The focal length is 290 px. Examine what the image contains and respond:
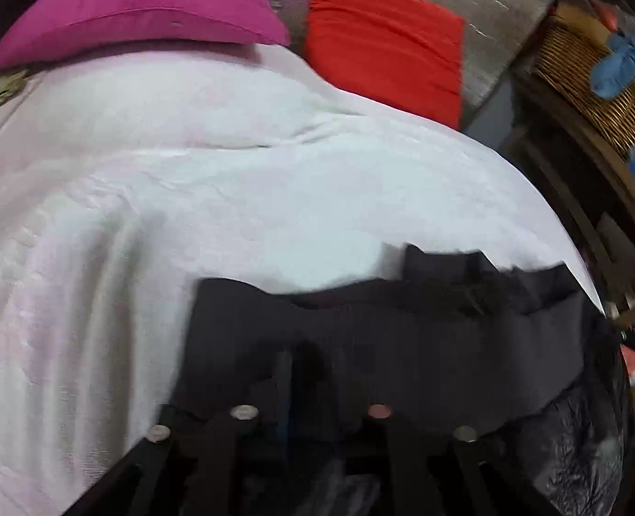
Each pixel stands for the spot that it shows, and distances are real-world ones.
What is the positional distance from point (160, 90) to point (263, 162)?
0.151m

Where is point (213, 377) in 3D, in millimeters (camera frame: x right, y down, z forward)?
(-52, 59, 127)

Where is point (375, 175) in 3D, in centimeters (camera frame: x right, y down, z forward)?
(6.4, -9.1, 30.0)

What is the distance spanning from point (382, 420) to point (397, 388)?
0.064 metres

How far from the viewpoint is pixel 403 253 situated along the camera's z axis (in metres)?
0.236

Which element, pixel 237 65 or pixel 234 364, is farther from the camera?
pixel 237 65

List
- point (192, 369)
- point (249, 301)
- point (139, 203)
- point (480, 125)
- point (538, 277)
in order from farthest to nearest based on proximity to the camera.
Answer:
1. point (480, 125)
2. point (538, 277)
3. point (139, 203)
4. point (249, 301)
5. point (192, 369)

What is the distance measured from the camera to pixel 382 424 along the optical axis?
0.240 ft

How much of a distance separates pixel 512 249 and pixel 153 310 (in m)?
0.388

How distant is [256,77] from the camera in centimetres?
27.6

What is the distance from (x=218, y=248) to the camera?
19.1 cm

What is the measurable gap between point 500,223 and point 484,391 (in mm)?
284

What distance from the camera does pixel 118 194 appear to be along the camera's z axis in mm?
199

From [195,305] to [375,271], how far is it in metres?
0.132

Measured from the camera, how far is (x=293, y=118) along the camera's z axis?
1.000 ft

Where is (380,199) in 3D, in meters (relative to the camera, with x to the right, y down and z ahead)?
(0.063, -0.059, 0.276)

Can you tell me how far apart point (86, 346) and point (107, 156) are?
217 mm

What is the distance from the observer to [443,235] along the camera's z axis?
27.1 centimetres

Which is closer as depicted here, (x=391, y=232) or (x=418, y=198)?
(x=391, y=232)

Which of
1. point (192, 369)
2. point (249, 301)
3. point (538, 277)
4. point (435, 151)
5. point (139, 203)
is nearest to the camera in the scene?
point (192, 369)

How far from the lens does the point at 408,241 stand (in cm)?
24.8

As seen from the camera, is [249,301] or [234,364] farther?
[249,301]

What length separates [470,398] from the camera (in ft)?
0.424
